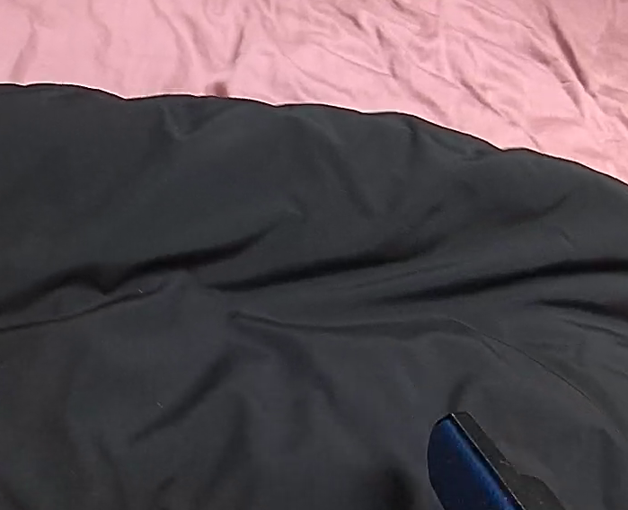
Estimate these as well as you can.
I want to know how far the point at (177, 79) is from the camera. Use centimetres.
I'd estimate 33.6 centimetres.
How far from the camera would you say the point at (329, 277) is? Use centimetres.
It's roughly 17.4 centimetres from the lens.
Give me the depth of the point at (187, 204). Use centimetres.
That's 16.6 centimetres.
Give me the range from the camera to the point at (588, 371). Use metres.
0.174 metres from the camera.
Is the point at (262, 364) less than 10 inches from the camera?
Yes.
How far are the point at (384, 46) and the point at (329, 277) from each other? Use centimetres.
Approximately 33.0 centimetres.
